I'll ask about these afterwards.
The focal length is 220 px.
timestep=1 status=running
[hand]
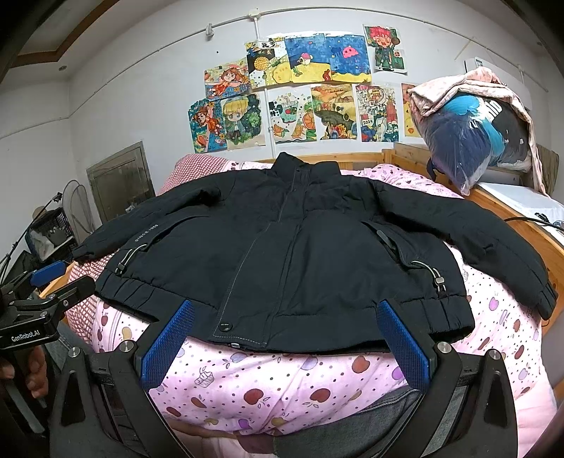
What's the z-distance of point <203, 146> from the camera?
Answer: 51.5 inches
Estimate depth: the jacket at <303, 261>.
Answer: 11.2 inches
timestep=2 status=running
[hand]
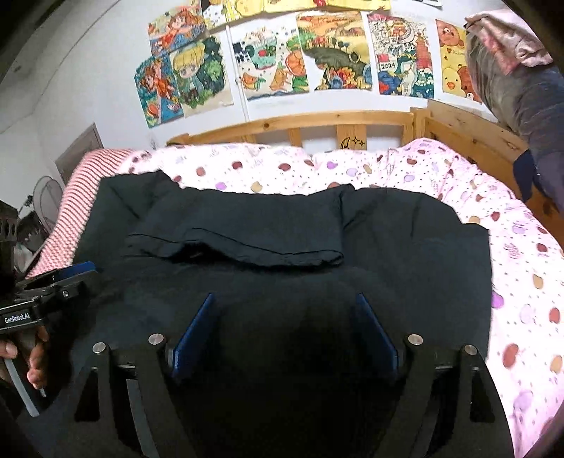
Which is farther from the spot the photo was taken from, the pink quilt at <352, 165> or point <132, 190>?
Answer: the pink quilt at <352, 165>
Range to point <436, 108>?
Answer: 21.2 inches
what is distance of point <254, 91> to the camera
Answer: 29.2 inches
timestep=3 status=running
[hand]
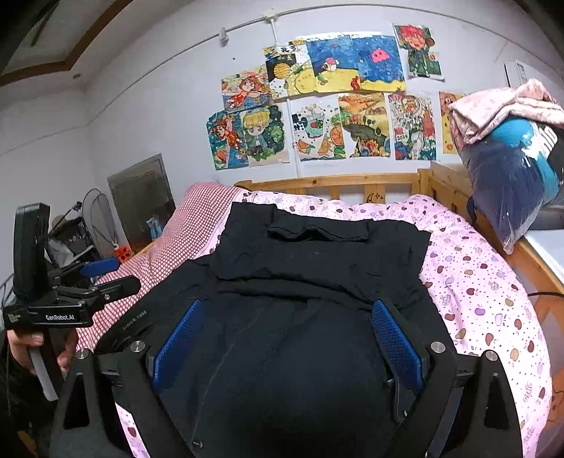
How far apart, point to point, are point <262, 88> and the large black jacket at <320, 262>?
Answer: 44.6 inches
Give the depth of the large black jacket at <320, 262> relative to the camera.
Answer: 14.4 inches
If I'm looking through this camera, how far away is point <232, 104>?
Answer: 45.9 inches
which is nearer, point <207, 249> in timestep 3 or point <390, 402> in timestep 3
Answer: point <390, 402> in timestep 3
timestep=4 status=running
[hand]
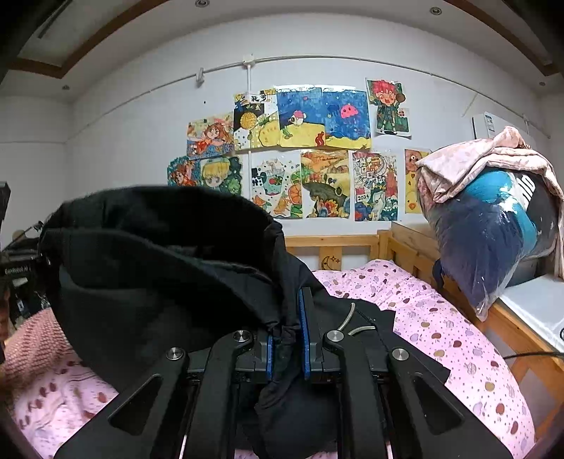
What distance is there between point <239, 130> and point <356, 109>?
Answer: 25.6 inches
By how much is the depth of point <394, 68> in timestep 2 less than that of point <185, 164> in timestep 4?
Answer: 22.7 inches
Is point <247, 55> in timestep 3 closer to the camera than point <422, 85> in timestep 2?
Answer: no
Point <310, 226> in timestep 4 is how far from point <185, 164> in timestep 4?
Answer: 32.4 inches
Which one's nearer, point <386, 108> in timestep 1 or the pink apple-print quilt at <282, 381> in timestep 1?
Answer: the pink apple-print quilt at <282, 381> in timestep 1
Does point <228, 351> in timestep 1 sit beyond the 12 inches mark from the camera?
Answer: no
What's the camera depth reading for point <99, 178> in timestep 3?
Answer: 69.0 inches
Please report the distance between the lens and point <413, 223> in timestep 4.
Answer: 42.7 inches
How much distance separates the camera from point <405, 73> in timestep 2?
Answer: 22.6 inches
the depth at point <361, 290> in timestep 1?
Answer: 8.9 inches
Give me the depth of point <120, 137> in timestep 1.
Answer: 51.7 inches
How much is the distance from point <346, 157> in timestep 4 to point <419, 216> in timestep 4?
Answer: 21.6 inches
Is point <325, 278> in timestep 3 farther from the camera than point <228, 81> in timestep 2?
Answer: no
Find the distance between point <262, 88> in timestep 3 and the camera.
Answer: 42.6 inches
